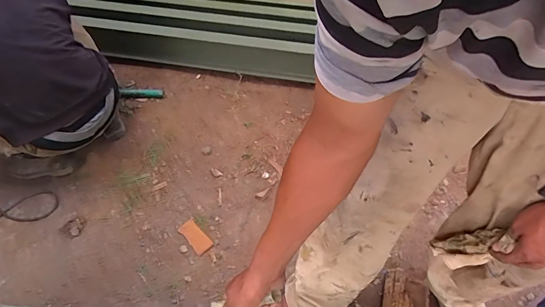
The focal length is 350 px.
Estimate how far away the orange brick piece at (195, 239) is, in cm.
110.1
